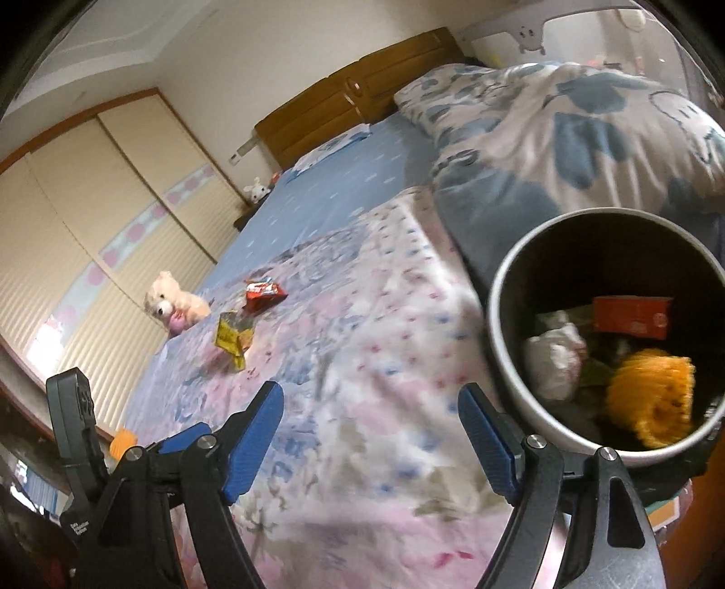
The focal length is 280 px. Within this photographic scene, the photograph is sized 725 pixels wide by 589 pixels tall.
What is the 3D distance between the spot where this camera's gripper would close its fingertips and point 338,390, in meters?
0.097

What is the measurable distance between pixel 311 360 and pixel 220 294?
25.96 inches

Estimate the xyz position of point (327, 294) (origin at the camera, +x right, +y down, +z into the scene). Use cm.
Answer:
(-4.8, -2.0, 32.7)

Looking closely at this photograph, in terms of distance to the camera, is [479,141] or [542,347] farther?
[479,141]

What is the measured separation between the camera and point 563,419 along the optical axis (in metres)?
0.169

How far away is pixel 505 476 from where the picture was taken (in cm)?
6.4

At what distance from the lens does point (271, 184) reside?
2.251 m

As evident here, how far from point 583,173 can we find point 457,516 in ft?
1.065

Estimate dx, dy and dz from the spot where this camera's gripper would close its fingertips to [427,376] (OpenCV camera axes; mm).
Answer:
(39, 8, 54)

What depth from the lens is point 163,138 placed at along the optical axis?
1575 mm

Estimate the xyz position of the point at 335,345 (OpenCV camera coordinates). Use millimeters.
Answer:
(-30, 31, 258)

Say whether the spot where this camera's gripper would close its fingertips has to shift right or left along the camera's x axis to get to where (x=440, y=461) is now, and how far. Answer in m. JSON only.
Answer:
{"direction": "right", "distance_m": 0.039}

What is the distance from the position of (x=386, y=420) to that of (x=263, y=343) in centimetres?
21.9

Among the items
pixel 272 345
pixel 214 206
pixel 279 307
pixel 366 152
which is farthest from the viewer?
pixel 214 206

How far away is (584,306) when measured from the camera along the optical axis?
0.215 metres

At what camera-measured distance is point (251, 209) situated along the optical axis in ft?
6.957

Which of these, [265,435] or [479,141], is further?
[479,141]

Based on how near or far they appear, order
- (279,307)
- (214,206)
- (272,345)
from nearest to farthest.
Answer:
1. (272,345)
2. (279,307)
3. (214,206)

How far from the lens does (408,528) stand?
118 millimetres

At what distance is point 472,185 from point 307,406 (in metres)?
0.302

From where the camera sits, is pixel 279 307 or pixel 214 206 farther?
pixel 214 206

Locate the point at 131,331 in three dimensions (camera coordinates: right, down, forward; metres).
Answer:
(-1.388, 0.120, 1.192)

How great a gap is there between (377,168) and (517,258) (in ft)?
2.793

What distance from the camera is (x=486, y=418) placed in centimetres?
8.4

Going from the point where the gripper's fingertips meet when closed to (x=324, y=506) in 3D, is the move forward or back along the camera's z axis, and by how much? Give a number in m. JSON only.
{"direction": "forward", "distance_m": 0.023}

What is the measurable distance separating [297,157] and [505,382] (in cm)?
242.1

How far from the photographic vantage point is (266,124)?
184.1 cm
